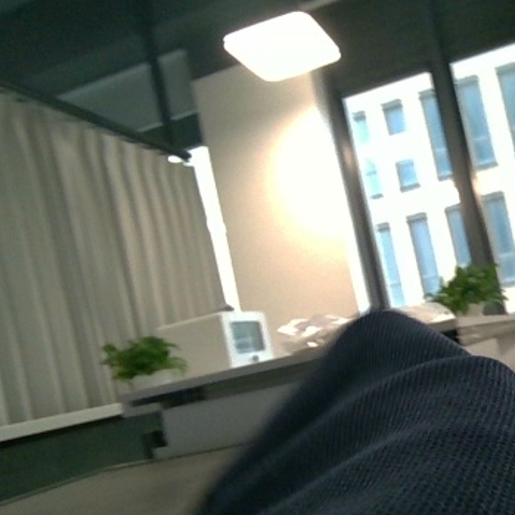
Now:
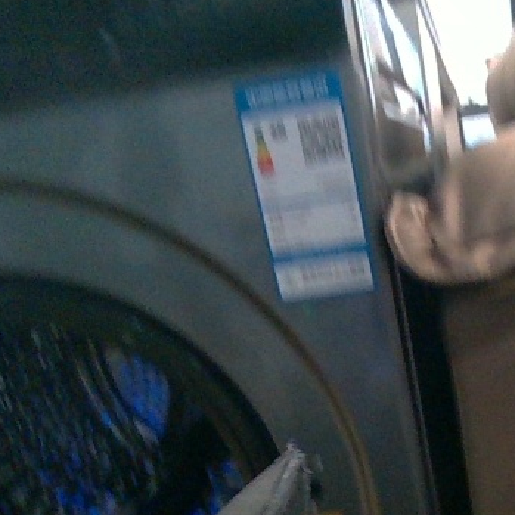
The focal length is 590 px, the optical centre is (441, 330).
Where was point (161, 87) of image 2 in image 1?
out of view
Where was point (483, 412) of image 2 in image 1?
out of view
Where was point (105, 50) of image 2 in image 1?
out of view
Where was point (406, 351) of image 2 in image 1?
out of view
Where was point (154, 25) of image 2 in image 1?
out of view
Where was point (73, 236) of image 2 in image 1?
out of view
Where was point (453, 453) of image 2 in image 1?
out of view
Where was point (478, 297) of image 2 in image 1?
out of view
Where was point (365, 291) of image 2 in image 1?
out of view
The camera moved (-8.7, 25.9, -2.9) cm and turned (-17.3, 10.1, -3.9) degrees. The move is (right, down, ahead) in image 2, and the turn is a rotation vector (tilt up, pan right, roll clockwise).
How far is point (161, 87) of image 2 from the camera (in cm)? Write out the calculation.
Same point in image 1: out of view, so can't triangulate
Depth ≈ 34.7 cm
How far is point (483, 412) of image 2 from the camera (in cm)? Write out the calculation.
Same point in image 1: out of view, so can't triangulate
Depth ≈ 43.4 cm
